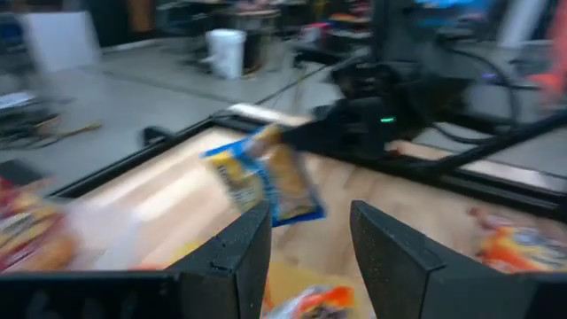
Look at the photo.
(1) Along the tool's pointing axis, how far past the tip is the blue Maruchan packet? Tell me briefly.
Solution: Roughly 0.219 m ahead of the tips.
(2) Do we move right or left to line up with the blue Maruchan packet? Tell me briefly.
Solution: Left, I think.
